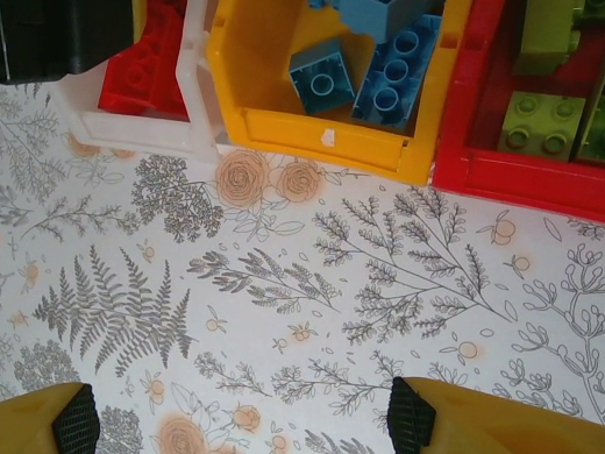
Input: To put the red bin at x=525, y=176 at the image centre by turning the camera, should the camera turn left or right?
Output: right
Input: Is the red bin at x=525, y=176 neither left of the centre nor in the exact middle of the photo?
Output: yes
